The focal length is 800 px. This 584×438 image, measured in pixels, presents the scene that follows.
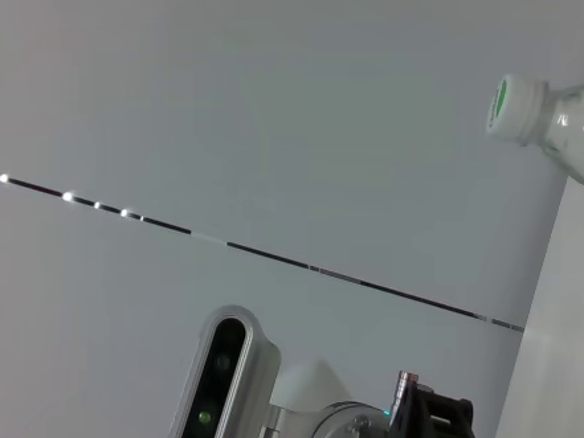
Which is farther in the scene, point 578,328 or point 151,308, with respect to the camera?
point 151,308

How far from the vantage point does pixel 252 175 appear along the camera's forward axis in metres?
0.81

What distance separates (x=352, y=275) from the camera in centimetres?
82.2

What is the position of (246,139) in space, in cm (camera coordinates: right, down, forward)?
(-4.6, -8.1, 81.2)

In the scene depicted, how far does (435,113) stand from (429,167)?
0.182ft

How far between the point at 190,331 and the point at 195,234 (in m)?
0.10

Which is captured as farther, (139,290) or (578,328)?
(139,290)

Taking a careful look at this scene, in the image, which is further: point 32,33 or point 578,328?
point 32,33

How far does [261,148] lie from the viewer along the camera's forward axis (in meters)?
0.81

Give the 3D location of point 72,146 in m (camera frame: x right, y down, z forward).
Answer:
(-0.220, -0.073, 0.813)

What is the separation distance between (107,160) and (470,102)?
37.2 centimetres

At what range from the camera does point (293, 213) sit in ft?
2.68

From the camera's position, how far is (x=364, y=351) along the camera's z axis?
824 mm

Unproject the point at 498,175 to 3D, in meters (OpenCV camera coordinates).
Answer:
(0.212, -0.045, 0.816)

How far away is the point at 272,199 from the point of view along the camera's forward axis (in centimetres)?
81.6

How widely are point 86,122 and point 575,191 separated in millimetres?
485

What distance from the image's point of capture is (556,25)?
2.644ft

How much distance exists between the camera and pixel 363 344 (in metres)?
0.82

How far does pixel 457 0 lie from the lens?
2.636 ft

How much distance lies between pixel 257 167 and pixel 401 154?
0.485ft

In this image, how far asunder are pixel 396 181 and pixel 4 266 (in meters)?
0.40
